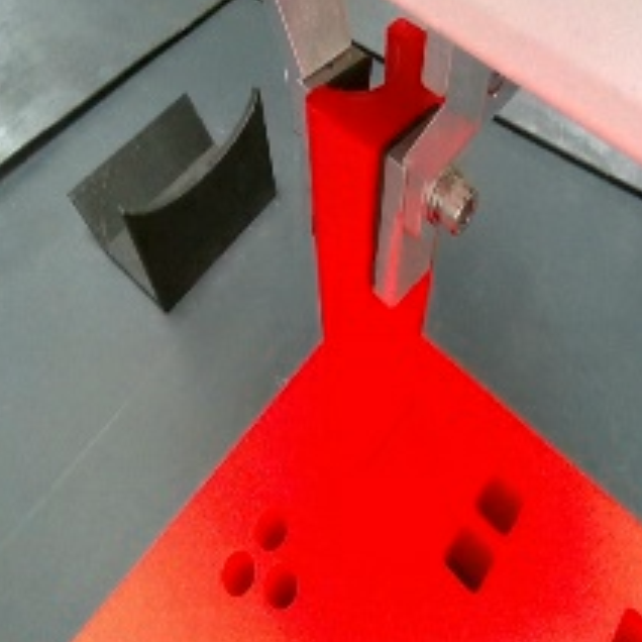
How long would a straight line from the surface at x=495, y=22 to the surface at x=143, y=189 be?
Answer:
37.8 centimeters
Is the surface at x=143, y=192 farther from the camera than the surface at x=113, y=625, or is it the other way around?
Answer:
The surface at x=143, y=192
whats closer to the camera the surface at x=495, y=22 or the surface at x=143, y=189
Answer:
The surface at x=495, y=22
Of the surface at x=616, y=579 and the surface at x=401, y=228, which sits deeper in the scene?
Answer:
The surface at x=616, y=579
depth from camera for the surface at x=434, y=458
Answer:
22.8 centimeters
